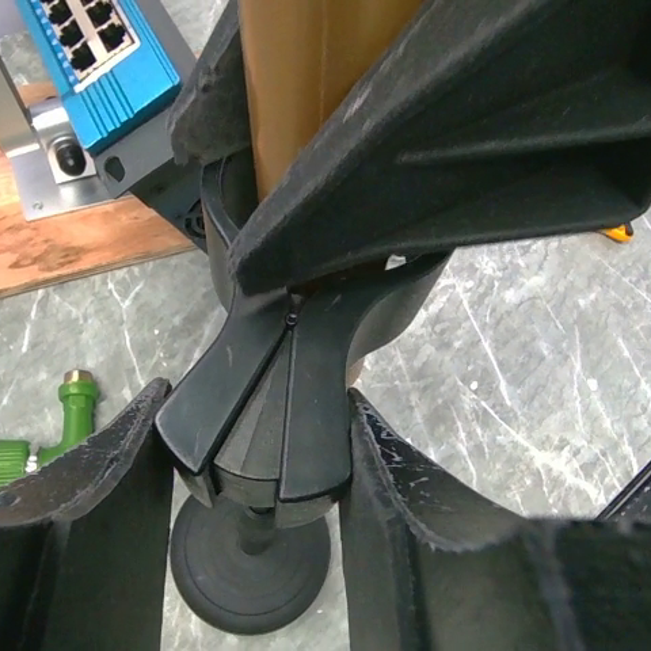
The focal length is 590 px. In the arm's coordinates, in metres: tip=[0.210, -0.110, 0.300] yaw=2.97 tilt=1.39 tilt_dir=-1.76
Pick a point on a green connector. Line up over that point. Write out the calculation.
Green connector: at (72, 411)
Spot straight below the gripper: (266, 397)
Offset right in the picture ≈ -0.122 m
Offset up in the picture ≈ 0.090 m (as if seen from straight overhead; perspective puts the point's pixel below the landing spot)
Picture right, in the arm's axes = (cos(yaw), sin(yaw)) = (cos(2.97), sin(2.97)) = (-0.985, 0.171)
Picture up, in the arm's axes = (-sin(yaw), cos(yaw)) = (-0.171, -0.985)
Move = offset right · picture right + offset up · picture up = -0.122 · (-0.985, 0.171) + 0.090 · (-0.171, -0.985) = (0.105, -0.110) m
New position = tip + move = (0.210, -0.110) + (0.105, -0.110) = (0.315, -0.220) m
Length of the move = √(0.105² + (-0.110)²) = 0.152 m
Already lined up (within 0.02 m)? 0.152 ≥ 0.02, so no
